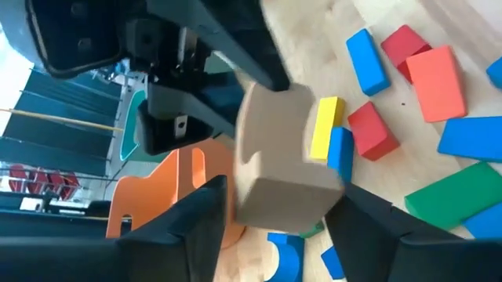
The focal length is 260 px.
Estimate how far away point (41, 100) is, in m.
3.253
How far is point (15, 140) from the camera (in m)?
3.120
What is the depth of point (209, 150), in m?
0.355
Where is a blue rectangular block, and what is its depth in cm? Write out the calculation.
Pixel: (471, 137)
Endpoints: (469, 117), (469, 157)
Size in pixels = 157 − 117 = 40 px
Actual size ≈ 2.9 cm
Depth = focal length × actual size / size in pixels = 260 × 2.9 / 40 = 18.9 cm
